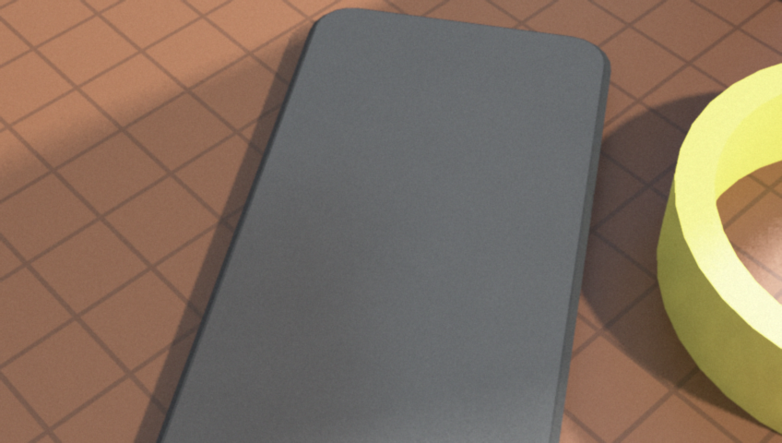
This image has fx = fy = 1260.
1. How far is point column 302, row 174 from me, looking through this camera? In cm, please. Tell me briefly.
28.1 cm, roughly.
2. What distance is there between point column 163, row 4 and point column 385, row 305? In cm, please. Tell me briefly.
11.9 cm or so.
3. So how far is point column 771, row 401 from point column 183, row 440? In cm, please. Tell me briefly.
Around 11.3 cm.
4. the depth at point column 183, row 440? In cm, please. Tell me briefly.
Maybe 23.8 cm.
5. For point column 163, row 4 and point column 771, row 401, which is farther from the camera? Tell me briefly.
Probably point column 163, row 4.
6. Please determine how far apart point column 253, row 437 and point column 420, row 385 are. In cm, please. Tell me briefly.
Somewhere around 3.4 cm.
